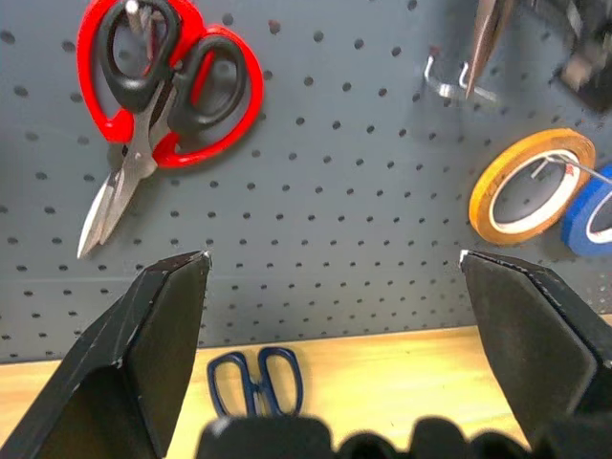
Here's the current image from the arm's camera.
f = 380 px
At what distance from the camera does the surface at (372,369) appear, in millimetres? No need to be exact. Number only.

362

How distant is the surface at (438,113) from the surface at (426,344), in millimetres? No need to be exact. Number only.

256

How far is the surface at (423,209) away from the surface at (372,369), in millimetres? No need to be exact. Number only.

168

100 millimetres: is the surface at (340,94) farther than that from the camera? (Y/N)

Y

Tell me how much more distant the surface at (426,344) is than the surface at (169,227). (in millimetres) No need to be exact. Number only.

146

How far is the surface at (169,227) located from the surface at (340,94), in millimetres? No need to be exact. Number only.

140

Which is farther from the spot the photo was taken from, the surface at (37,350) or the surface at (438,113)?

surface at (37,350)

